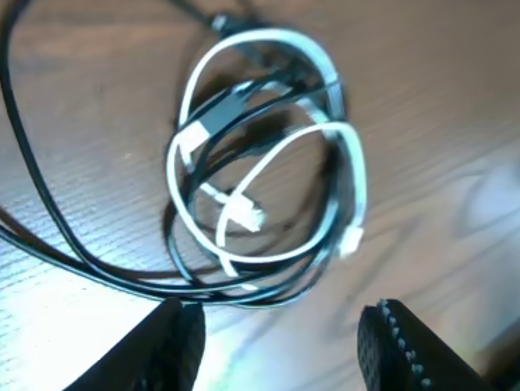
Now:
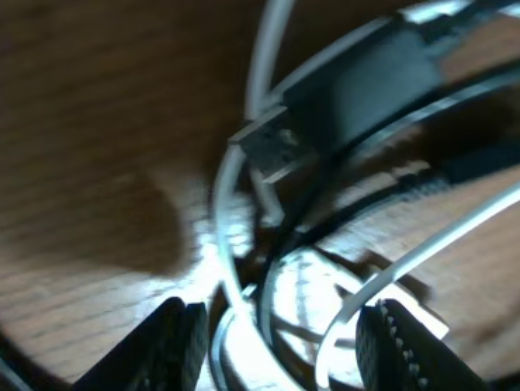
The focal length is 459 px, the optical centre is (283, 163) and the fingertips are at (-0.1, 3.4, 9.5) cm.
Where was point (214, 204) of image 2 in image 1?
[167, 163]
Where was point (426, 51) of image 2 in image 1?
[240, 99]
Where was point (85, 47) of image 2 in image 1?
[116, 102]
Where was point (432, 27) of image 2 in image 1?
[241, 91]
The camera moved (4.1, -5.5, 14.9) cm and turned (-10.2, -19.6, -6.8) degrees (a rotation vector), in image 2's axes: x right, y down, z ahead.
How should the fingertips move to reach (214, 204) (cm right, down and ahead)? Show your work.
Match in image 1: (167, 163)
Lens distortion: small
With the camera's turn undone = (167, 163) rotated by (10.2, 19.6, 6.8) degrees = (332, 77)
Disparity in y = 77 - 204 = -127 px
Pixels from centre = 77 - 163 = -86 px
Depth = (focal length * move down - pixels from centre * move ahead) / disparity = (459 * (-5.5) - (-86) * 14.9) / (-127) = (-2524.5 - (-1281.4)) / (-127) = -1243.1 / (-127) = 9.8 cm
Right of the camera = (x - centre x) * depth / focal length = (214 - 283) * 9.8 / 459 = -1.5 cm
Down from the camera = (y - centre y) * depth / focal length = (204 - 163) * 9.8 / 459 = 0.9 cm
Offset = (right, down, depth) - fingertips = (-1.5, 0.9, 9.8) - (-0.1, 3.4, 9.5) = (-1.4, -2.5, 0.3) cm
Between the fingers? no
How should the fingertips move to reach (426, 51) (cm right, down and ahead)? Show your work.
Match in image 1: (240, 99)
Lens distortion: small, but the shift is too small to rely on once the turn is undone
Depth ~ 8.3 cm
Right of the camera = (x - centre x) * depth / focal length = (426 - 283) * 8.3 / 459 = 2.6 cm
Down from the camera = (y - centre y) * depth / focal length = (51 - 163) * 8.3 / 459 = -2.0 cm
Offset = (right, down, depth) - fingertips = (2.6, -2.0, 8.3) - (-0.1, 3.4, 9.5) = (2.7, -5.4, -1.2) cm
Between the fingers? no
